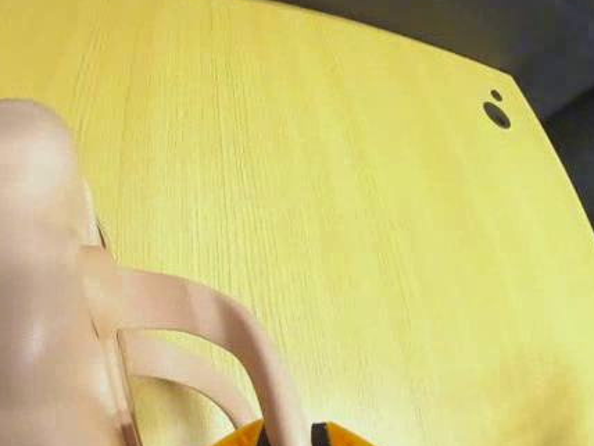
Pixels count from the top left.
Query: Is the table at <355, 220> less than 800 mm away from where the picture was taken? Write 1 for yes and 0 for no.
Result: 1
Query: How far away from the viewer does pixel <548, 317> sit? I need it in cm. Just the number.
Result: 49.0
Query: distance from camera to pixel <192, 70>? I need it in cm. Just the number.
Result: 41.9
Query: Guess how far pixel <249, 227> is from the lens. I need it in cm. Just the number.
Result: 36.8
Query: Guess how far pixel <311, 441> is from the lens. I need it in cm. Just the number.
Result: 11.7
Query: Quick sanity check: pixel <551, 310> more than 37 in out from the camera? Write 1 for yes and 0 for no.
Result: 0
